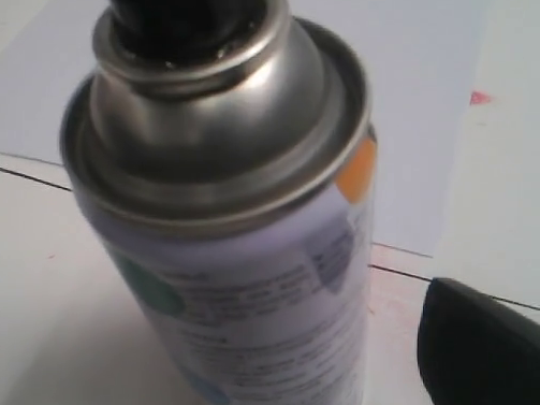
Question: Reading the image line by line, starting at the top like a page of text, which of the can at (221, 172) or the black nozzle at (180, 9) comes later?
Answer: the can

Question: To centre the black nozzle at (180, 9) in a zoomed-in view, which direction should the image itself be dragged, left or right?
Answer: right

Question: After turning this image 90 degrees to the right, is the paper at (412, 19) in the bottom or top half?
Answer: bottom

